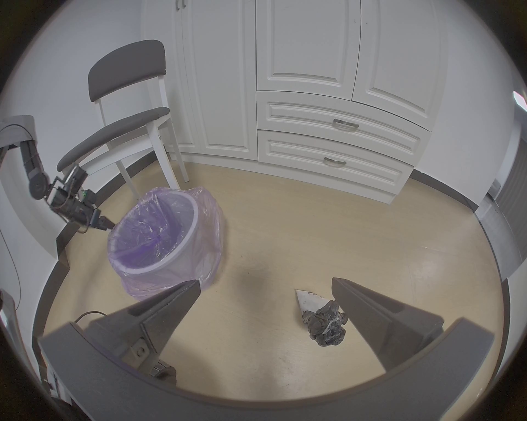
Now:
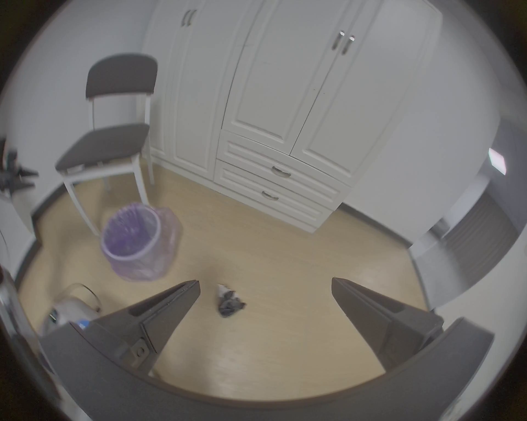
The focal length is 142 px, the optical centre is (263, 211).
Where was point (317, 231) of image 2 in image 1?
[393, 201]
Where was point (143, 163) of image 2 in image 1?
[174, 164]
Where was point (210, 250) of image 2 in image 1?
[275, 243]
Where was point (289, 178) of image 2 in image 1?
[357, 131]
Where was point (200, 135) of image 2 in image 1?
[231, 107]
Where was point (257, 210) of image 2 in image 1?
[319, 185]
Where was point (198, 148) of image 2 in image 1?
[232, 125]
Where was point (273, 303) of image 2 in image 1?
hidden
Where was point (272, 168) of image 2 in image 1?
[334, 121]
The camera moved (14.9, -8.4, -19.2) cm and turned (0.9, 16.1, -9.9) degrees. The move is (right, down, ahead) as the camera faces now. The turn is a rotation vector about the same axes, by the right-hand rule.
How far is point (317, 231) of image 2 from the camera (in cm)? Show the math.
In image 1: (393, 201)
Lens distortion: too large to triangulate
Depth ≈ 106.0 cm
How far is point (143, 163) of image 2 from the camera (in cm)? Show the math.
In image 1: (174, 164)
Lens distortion: too large to triangulate
Depth ≈ 95.0 cm
